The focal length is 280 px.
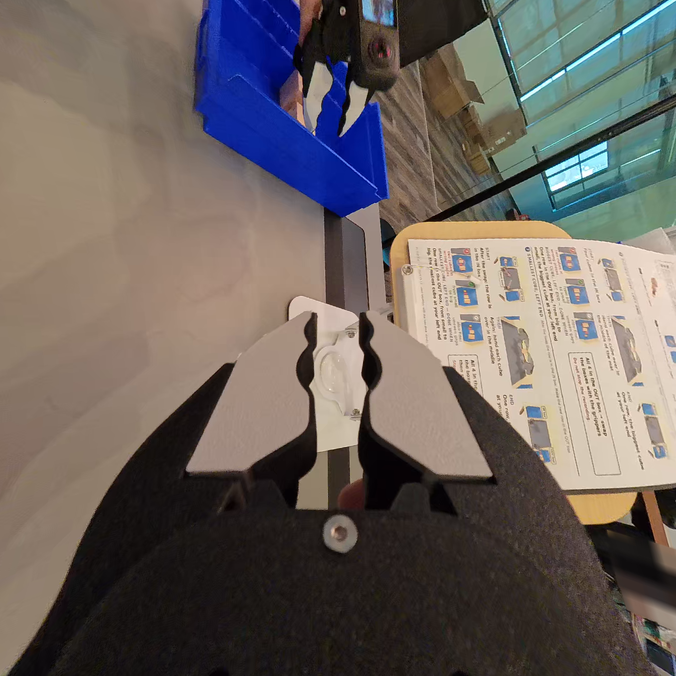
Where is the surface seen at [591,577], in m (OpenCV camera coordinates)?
(0.043, 0.040, 0.048)

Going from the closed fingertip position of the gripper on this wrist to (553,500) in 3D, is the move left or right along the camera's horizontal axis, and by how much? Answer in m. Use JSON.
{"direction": "right", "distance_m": 0.044}

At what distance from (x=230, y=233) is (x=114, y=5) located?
26.5 centimetres

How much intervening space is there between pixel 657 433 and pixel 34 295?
2.007 ft

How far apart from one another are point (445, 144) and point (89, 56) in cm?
470.5

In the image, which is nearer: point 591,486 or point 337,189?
point 591,486

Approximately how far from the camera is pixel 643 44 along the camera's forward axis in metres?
4.118

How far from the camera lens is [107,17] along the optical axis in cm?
30.9

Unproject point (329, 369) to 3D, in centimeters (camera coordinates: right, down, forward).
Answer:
(-1.3, 4.9, 43.7)

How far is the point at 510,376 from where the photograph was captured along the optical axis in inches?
12.24

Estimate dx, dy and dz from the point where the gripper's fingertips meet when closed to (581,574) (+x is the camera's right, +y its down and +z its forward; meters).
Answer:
(0.041, 0.051, -0.095)

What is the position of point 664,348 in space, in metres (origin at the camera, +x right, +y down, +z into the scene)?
(0.401, 0.013, 0.347)

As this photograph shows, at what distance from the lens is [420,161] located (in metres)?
3.071

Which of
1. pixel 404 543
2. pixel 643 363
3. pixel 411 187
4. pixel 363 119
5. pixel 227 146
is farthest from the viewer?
pixel 411 187

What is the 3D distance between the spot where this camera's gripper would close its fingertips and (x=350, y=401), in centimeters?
34.0

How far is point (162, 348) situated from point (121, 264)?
8.8 centimetres

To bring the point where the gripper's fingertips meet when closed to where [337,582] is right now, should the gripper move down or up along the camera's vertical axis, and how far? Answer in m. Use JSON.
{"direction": "down", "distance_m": 0.048}

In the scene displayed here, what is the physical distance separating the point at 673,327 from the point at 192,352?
0.591m

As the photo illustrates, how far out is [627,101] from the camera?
4498 millimetres

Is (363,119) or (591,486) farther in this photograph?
(363,119)

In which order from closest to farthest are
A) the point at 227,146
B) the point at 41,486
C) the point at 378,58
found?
the point at 41,486 → the point at 378,58 → the point at 227,146

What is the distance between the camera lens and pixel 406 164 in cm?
276.0

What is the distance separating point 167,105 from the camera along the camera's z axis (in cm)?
34.0

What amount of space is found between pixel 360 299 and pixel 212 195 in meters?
0.298

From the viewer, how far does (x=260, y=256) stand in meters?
0.397

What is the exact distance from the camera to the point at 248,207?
39.8 cm

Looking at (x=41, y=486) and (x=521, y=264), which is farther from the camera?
(x=521, y=264)
